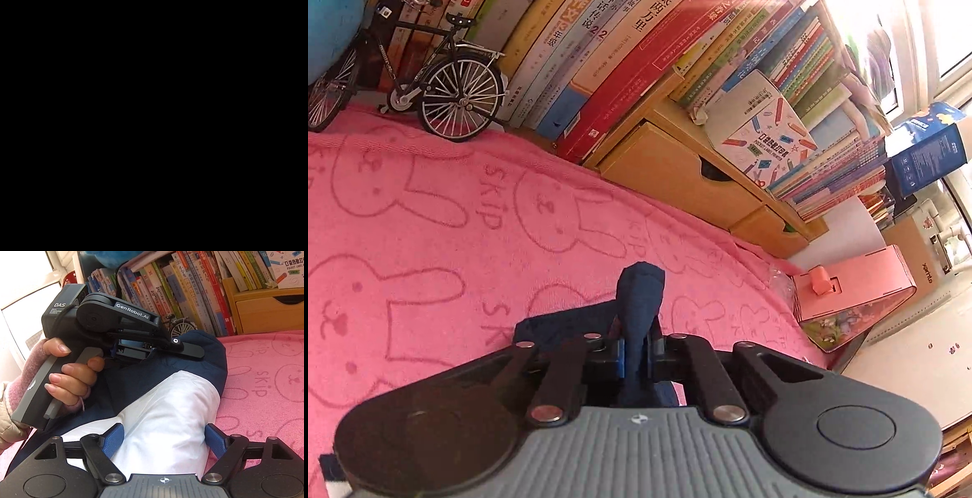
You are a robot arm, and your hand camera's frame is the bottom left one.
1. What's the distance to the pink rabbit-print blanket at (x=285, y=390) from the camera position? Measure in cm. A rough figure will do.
~15 centimeters.
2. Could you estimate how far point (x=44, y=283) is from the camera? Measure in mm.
~671 millimeters.
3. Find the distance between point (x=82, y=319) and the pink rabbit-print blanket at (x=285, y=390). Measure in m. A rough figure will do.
~0.23 meters.
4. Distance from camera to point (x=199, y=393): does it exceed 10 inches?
No.
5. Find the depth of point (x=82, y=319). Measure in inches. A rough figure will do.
~6 inches.
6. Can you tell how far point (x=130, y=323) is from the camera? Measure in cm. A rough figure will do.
~16 centimeters.
